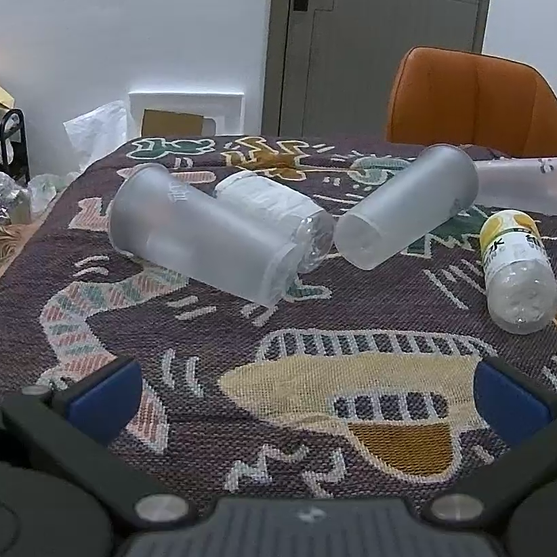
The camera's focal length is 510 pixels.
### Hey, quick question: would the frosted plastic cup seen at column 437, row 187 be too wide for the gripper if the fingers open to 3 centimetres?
Yes.

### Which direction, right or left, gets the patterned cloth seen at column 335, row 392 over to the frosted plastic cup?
Right.

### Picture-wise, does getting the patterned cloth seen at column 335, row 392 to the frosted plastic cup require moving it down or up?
Up.

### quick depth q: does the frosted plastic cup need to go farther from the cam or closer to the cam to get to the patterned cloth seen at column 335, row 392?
Closer.

